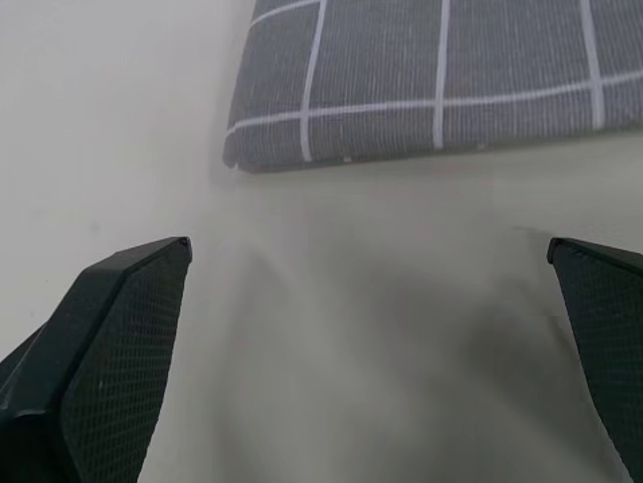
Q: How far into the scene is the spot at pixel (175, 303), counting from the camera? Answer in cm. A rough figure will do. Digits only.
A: 10
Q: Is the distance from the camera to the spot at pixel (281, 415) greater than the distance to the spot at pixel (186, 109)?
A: nope
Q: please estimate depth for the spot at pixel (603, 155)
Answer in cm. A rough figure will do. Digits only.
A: 11
